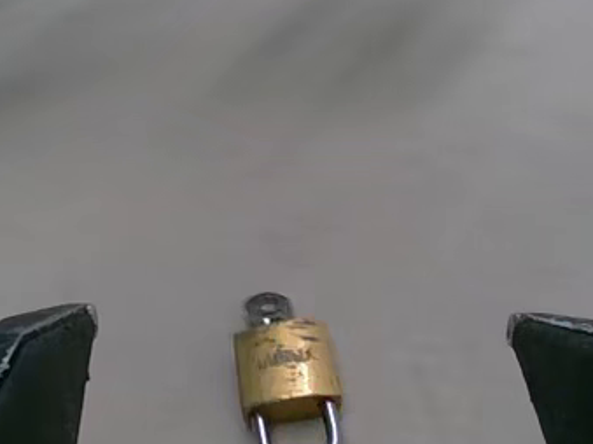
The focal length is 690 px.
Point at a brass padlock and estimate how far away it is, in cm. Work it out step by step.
Location: (287, 374)
Edges: (239, 396), (340, 384)
Size in pixels = sqrt((340 - 239)^2 + (396 - 384)^2) = 102 px
Actual size: about 2.3 cm
Depth = focal length * actual size / size in pixels = 690 * 2.3 / 102 = 15.6 cm
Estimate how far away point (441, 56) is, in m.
0.253
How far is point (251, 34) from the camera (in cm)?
28.0
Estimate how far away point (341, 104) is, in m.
0.241
